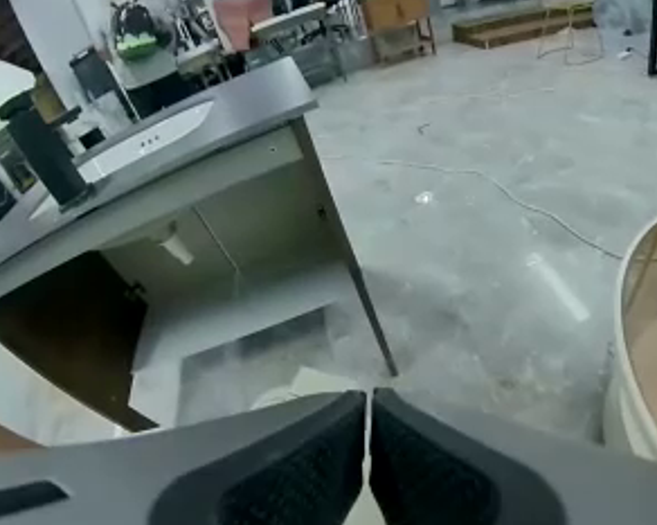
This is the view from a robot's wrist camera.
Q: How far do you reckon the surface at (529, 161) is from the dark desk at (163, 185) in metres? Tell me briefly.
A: Somewhere around 1.48 meters.
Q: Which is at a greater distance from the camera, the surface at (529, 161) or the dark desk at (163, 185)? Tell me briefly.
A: The surface at (529, 161).
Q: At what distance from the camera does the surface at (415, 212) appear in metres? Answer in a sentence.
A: The depth is 1.38 meters.
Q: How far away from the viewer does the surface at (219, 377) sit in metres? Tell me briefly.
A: Roughly 1.14 meters from the viewpoint.
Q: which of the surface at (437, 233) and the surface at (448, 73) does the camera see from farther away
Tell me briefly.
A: The surface at (448, 73), by depth.
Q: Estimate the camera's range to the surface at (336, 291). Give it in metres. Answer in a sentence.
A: The depth is 0.93 meters.
